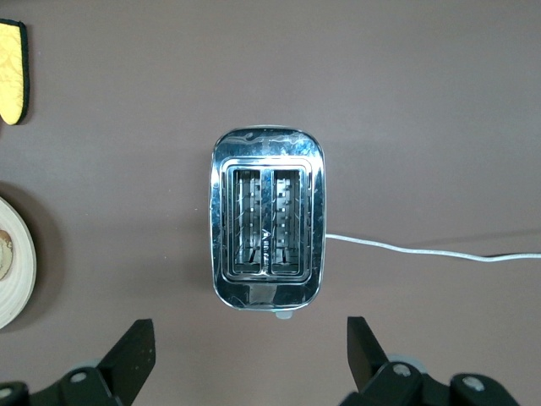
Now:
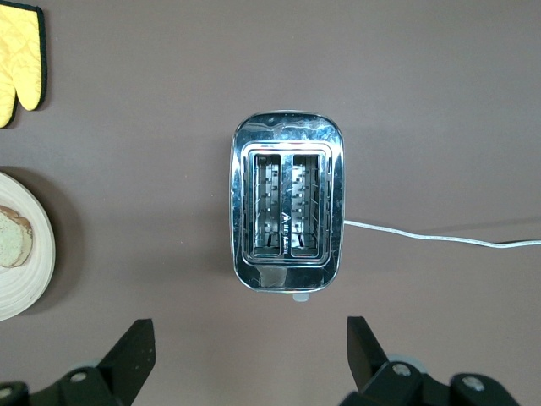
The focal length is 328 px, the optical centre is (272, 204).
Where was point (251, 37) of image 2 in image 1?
[235, 51]
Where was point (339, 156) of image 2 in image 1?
[319, 171]
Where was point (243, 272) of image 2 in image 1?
[223, 290]
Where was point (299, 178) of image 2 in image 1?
[282, 192]
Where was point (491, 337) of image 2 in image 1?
[481, 353]
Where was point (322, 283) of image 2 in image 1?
[304, 301]
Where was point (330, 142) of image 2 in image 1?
[309, 157]
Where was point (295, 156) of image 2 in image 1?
[276, 171]
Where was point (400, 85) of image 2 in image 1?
[384, 98]
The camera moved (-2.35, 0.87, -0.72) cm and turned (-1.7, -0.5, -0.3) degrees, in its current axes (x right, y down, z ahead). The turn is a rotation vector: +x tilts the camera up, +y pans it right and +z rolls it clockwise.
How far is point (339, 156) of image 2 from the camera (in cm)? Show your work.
Same point in image 1: (319, 171)
Lens distortion: small
With the camera's turn undone = (319, 171) rotated by (1.7, 0.5, 0.3) degrees = (322, 161)
Shift in x = 322 - 339 = -17 px
Pixels from centre = 322 - 272 = 50 px
Depth = (focal length * move right - pixels from centre * move ahead) / shift = (328 * (-2.35) - 50 * (-0.72)) / (-17) = (-770.8 - (-36)) / (-17) = -734.8 / (-17) = 43.2 cm
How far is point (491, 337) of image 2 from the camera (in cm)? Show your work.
Same point in image 1: (481, 353)
Lens distortion: small
With the camera's turn undone = (481, 353) rotated by (1.7, 0.5, 0.3) degrees = (482, 343)
Shift in x = 482 - 491 = -9 px, too small to triangulate
Depth by eye: about 64.6 cm
